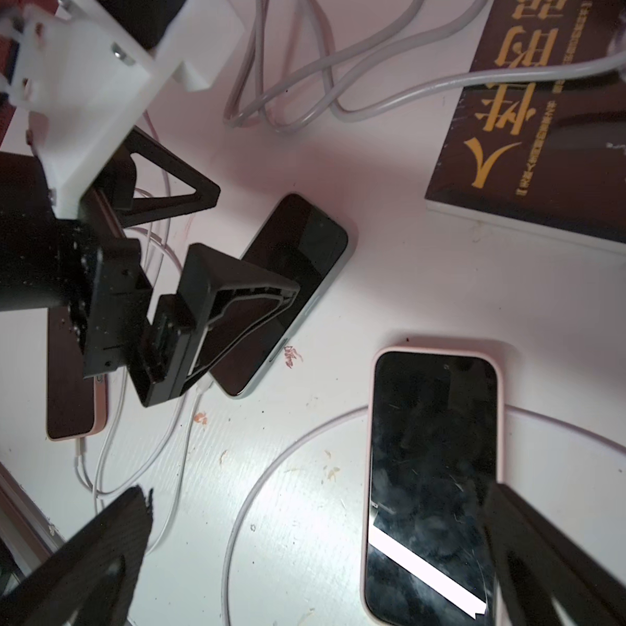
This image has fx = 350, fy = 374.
**Question:** Relative to the gripper, how far over to the left or right is the phone seen at <437, 402>?
**Answer:** 7.3 cm right

**Question:** is the gripper right of the book
Reply YES or NO.
**Answer:** NO

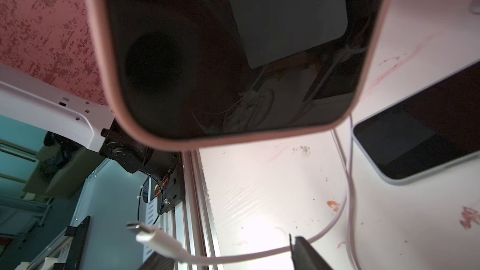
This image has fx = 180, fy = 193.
**Question:** Relative to the gripper, how far over to the left or right is the phone seen at <430, 132>?
**Answer:** 18.3 cm right

